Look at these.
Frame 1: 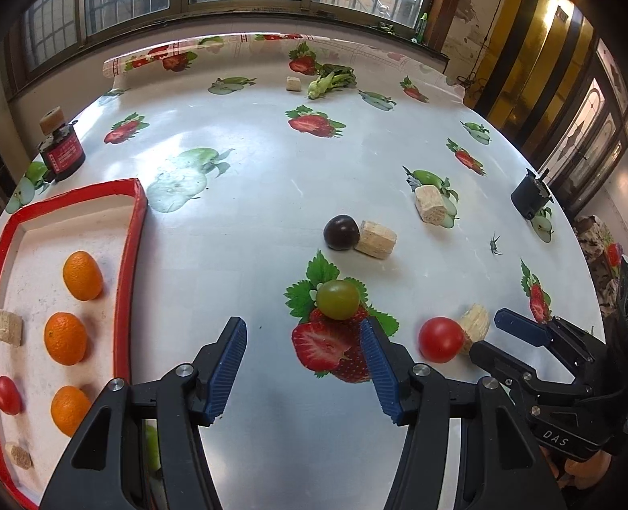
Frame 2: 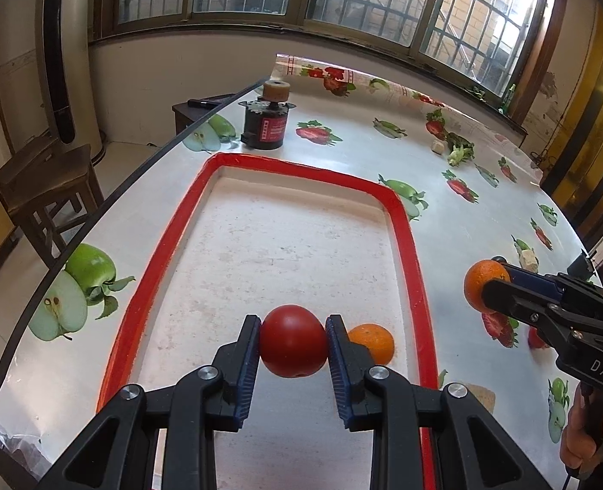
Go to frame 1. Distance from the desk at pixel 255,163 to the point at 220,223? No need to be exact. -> 3 in
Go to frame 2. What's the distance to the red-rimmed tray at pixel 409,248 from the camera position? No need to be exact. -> 9 in
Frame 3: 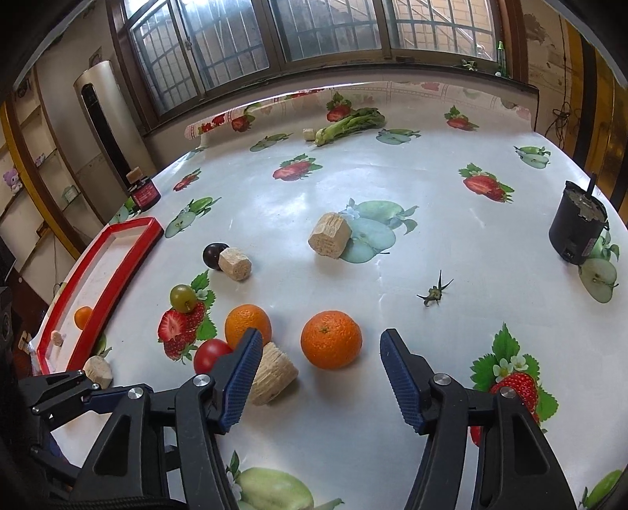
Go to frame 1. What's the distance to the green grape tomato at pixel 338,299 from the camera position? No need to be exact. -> 6 in
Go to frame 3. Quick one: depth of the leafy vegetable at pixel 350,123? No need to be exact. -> 15 in
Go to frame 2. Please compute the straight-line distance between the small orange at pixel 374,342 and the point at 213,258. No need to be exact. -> 6 in
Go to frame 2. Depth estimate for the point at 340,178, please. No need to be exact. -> 11 in
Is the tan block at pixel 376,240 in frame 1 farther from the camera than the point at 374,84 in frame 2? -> no
